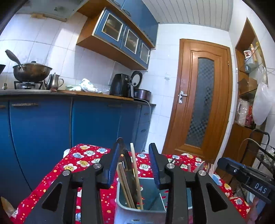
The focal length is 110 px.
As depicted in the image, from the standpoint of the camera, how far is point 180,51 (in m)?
1.300

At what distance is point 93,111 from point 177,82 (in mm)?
1220

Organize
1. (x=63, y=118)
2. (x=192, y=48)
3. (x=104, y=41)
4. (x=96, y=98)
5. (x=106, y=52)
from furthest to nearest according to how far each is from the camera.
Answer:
1. (x=192, y=48)
2. (x=106, y=52)
3. (x=104, y=41)
4. (x=96, y=98)
5. (x=63, y=118)

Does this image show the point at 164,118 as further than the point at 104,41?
Yes

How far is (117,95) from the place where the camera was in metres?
1.177

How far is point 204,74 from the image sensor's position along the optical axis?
1170 mm

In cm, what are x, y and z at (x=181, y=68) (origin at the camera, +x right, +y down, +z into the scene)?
(67.1, -73.2, 132.8)

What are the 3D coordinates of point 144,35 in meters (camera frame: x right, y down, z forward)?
(0.121, -1.141, 1.145)

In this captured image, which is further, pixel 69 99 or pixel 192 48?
pixel 192 48

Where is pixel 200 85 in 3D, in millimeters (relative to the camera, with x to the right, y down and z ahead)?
(912, -455, 1218)

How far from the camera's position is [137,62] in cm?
130.3

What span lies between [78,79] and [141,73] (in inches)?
37.49

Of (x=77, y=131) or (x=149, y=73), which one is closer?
(x=77, y=131)

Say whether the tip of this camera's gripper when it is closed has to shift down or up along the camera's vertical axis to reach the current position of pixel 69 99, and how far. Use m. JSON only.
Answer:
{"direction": "up", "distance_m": 0.140}

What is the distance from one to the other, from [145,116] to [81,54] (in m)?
1.120

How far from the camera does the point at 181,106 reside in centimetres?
137.6

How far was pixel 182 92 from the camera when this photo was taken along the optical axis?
4.445 feet

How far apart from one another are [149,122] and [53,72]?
141.2 centimetres

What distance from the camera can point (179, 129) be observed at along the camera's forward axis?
1.406 meters

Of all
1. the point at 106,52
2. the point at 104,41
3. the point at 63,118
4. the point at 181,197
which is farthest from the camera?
the point at 106,52

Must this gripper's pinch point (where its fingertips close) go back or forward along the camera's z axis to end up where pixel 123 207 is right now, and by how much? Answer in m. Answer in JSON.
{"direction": "back", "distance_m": 0.046}

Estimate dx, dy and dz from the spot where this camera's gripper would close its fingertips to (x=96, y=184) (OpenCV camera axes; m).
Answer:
(-0.026, 0.010, -0.072)

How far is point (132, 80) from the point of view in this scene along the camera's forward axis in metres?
1.494

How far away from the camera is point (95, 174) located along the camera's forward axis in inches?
2.60

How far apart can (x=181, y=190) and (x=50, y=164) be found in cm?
70.4

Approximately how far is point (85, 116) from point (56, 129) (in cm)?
21.4

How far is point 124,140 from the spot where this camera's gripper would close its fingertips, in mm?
1014
